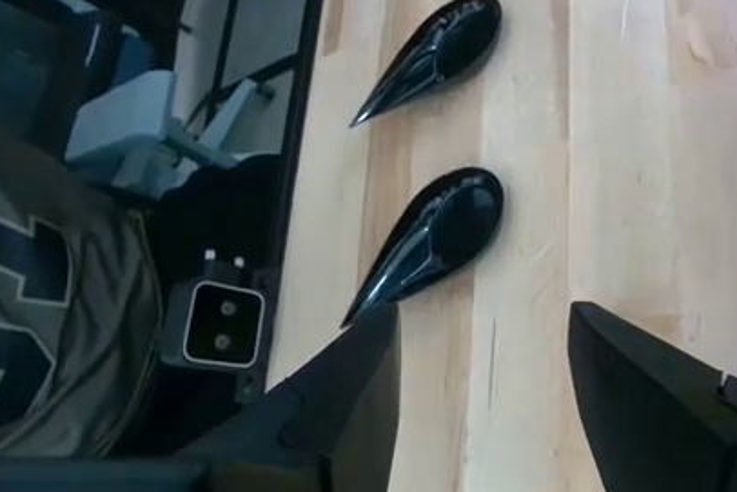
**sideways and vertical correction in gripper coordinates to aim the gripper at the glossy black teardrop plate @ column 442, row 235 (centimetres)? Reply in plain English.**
In the tool frame, pointing the fingers straight at the glossy black teardrop plate @ column 442, row 235 calls for a shift of 1.1 centimetres left and 3.9 centimetres down.

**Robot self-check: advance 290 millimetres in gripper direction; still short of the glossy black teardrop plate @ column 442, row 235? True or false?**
False.

